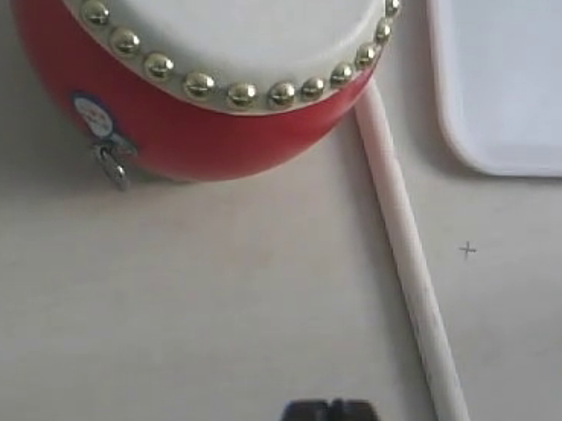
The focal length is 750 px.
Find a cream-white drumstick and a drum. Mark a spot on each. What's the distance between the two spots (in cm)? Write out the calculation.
Cream-white drumstick: at (370, 113), depth: about 36.7 cm
Drum: at (204, 49), depth: about 22.9 cm
Difference across the image: about 5.9 cm
Depth difference = 36.7 - 22.9 = 13.8 cm
Total distance = sqrt(difference across the image^2 + depth difference^2) = sqrt(5.9^2 + 13.8^2) = 15.0 cm
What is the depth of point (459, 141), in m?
0.380
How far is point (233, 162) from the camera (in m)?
0.269
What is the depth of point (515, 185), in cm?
39.6
